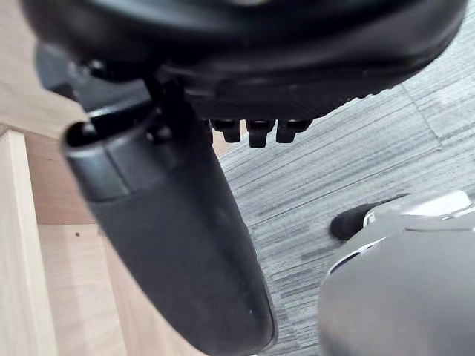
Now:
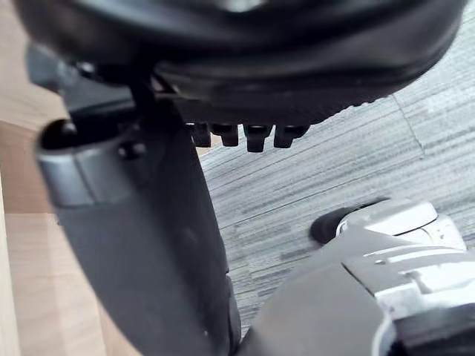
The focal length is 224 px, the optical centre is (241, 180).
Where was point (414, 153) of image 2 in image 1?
[431, 145]
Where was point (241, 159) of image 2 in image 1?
[253, 161]
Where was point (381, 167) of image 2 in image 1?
[398, 161]
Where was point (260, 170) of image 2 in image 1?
[275, 172]
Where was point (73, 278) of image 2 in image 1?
[94, 288]
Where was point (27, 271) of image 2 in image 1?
[50, 283]
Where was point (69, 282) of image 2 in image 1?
[90, 292]
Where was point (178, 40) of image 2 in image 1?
on the gripper
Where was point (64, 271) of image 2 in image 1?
[86, 282]
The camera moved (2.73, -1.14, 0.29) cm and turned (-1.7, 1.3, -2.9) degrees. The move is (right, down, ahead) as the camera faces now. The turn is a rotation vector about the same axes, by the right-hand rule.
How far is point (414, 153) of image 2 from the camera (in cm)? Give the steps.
Same point in image 1: (431, 145)
Lens distortion: small
Corrected for the turn = (431, 145) rotated by (1.7, -1.3, 2.9) degrees = (425, 148)
Parallax in x = 425 - 414 = 11 px
Pixels from centre = 425 - 241 = 184 px
Depth = (focal length * move right - pixels from centre * move ahead) / parallax = (224 * 2.73 - 184 * 0.29) / 11 = (611.52 - 53.36) / 11 = 558.16 / 11 = 50.7 cm
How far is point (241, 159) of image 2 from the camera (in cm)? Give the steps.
Same point in image 1: (253, 161)
Lens distortion: small
Corrected for the turn = (253, 161) rotated by (1.7, -1.3, 2.9) degrees = (249, 155)
Parallax in x = 249 - 241 = 8 px, too small to triangulate
Estimated depth ≈ 66.2 cm
